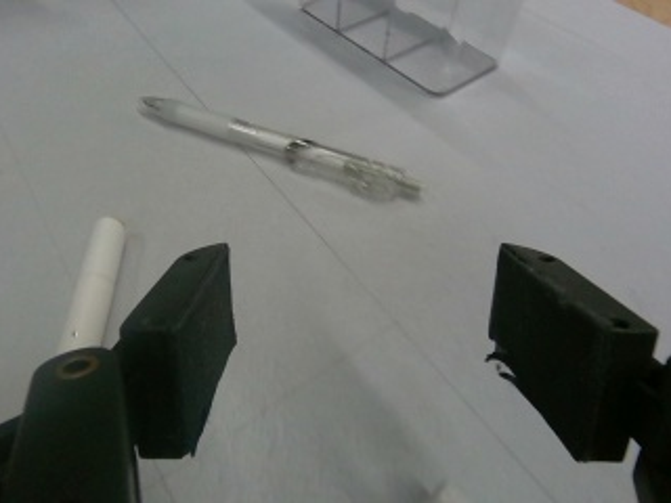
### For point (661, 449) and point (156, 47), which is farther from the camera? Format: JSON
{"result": "point (156, 47)"}

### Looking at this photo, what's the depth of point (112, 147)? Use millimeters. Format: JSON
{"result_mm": 216}

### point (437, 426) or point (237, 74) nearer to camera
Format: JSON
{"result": "point (437, 426)"}

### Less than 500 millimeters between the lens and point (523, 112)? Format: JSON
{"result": true}

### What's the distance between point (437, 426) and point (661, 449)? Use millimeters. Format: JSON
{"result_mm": 90}

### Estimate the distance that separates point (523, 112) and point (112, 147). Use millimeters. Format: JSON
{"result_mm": 214}

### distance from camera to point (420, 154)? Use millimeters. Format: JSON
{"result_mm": 225}

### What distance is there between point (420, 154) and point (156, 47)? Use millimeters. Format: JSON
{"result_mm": 172}

